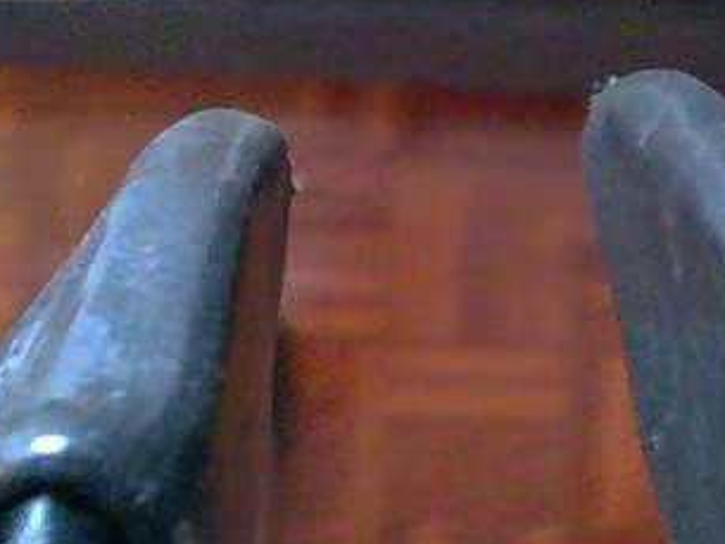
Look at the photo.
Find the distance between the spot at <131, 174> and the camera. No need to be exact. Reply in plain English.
About 0.08 m.
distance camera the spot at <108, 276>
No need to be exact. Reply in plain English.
0.06 m or so.
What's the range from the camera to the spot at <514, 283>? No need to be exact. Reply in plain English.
Around 0.67 m.
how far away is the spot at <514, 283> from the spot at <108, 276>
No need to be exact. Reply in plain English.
0.62 m
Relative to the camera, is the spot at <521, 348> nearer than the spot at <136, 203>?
no
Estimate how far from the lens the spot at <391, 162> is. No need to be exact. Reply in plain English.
Depth: 0.67 m.
